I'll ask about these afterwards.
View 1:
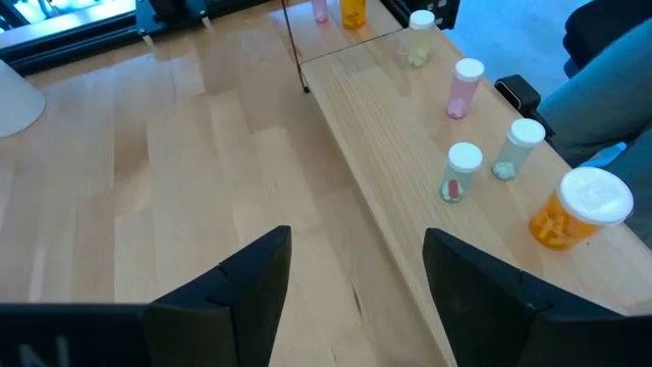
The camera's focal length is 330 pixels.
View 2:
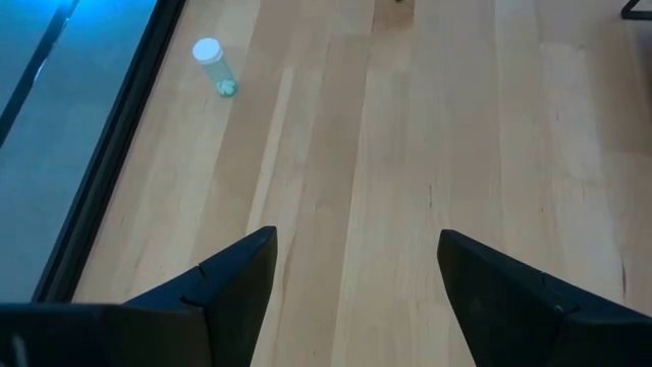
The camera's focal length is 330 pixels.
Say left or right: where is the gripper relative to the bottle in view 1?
left

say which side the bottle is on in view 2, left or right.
left

